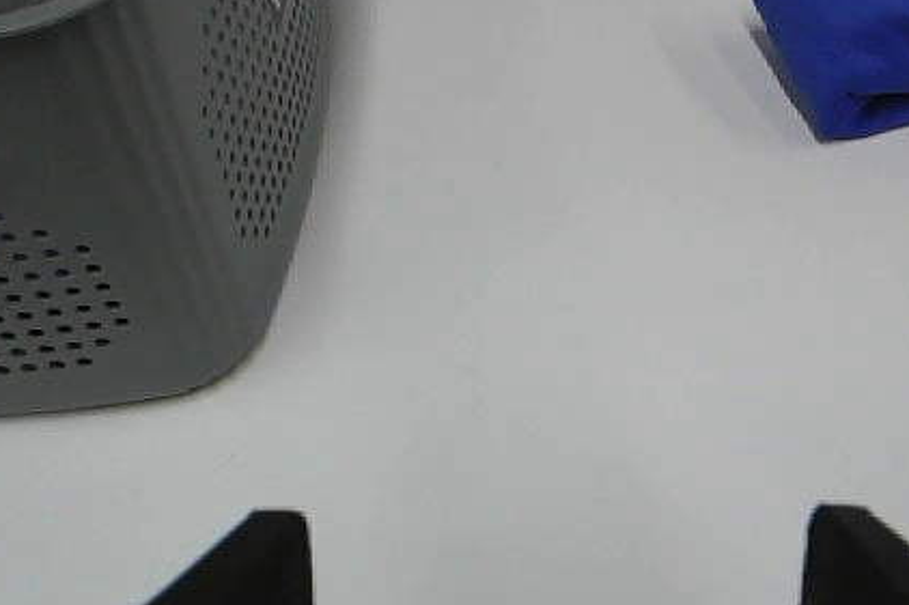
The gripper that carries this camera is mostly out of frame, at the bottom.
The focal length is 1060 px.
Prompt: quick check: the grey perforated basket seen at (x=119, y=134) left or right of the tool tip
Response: left

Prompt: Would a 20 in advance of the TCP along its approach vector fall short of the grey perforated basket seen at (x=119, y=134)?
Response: no

